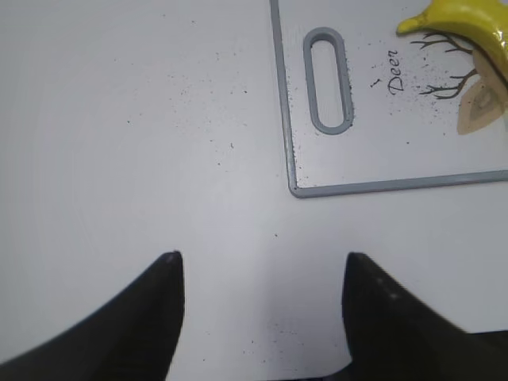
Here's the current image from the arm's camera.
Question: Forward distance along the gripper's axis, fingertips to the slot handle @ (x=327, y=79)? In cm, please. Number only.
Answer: 29.0

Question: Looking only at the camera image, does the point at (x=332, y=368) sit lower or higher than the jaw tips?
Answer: Lower

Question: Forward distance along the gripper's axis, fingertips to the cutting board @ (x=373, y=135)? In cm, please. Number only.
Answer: 25.6

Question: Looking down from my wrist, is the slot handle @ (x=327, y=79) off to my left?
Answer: No

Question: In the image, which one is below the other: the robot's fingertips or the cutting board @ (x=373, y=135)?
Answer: The robot's fingertips

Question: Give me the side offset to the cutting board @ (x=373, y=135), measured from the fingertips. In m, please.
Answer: 0.105 right

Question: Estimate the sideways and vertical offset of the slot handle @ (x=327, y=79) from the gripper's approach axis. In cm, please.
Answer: 6.5 right, then 3.0 up

